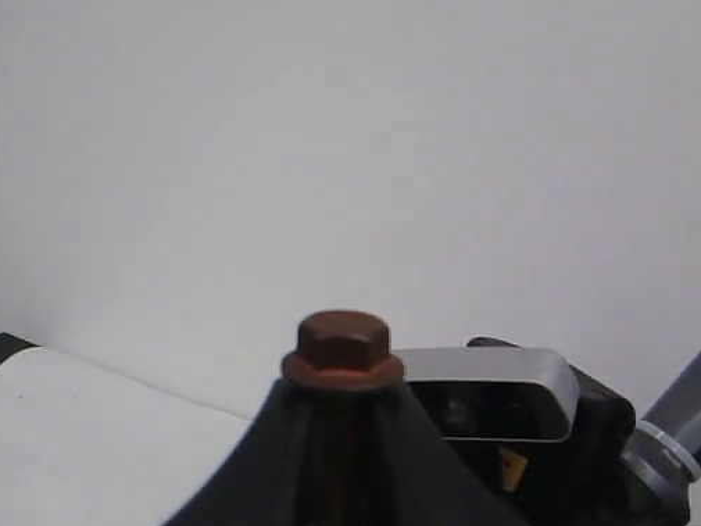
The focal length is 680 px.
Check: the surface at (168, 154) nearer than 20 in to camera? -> no
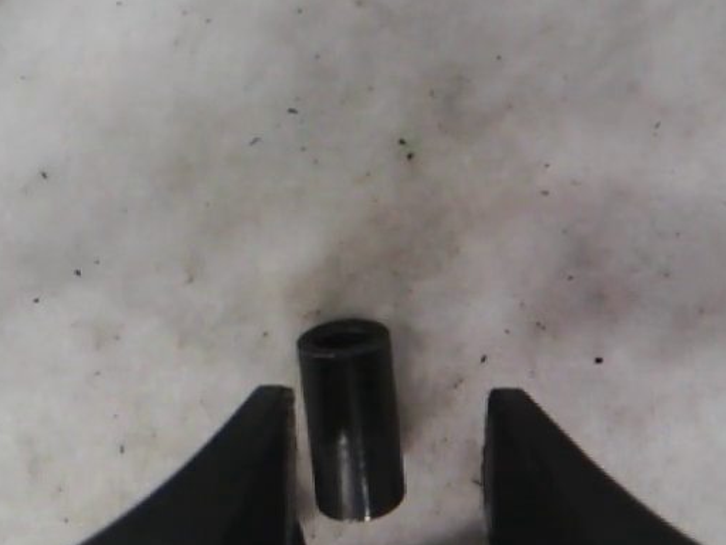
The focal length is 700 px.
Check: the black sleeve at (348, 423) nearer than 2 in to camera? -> no
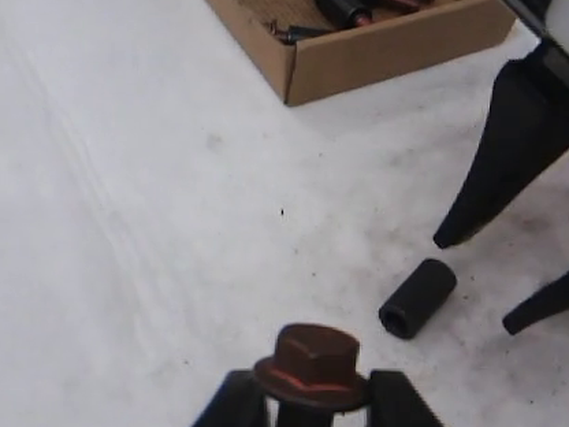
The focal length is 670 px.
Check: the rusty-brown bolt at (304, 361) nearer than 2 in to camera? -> no
